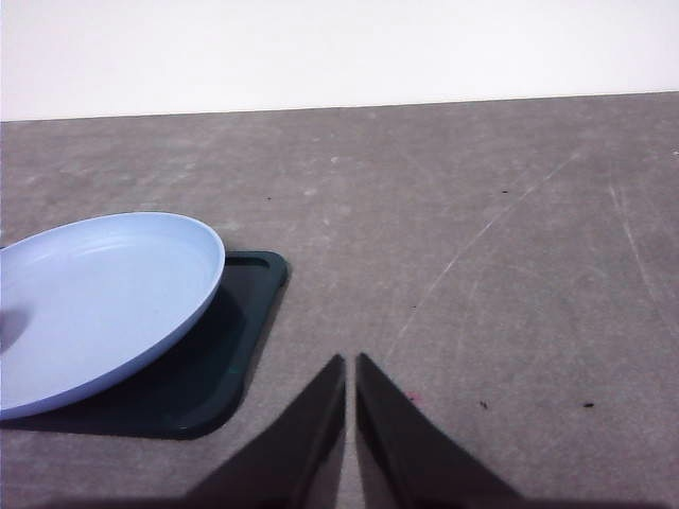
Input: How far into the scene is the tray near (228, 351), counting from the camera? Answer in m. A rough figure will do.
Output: Looks like 0.29 meters.
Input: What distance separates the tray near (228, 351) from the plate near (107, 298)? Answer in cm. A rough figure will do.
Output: 11 centimeters or so.
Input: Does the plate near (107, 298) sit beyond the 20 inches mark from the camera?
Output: no
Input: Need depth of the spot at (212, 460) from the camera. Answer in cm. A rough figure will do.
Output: It's roughly 23 centimeters from the lens.
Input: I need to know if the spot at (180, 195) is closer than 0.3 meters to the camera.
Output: no
